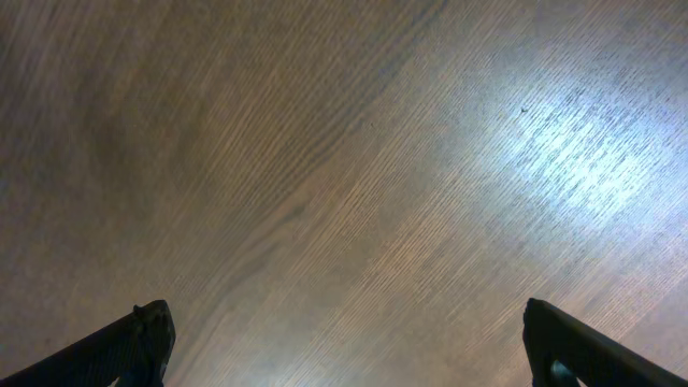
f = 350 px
distance camera pixel <321, 20>
roughly 207 mm
How do pixel <632, 137> and pixel <429, 335> compare, which is closer to the camera?
pixel <632, 137>
What is the depth value of pixel <244, 140>?
roughly 227 mm
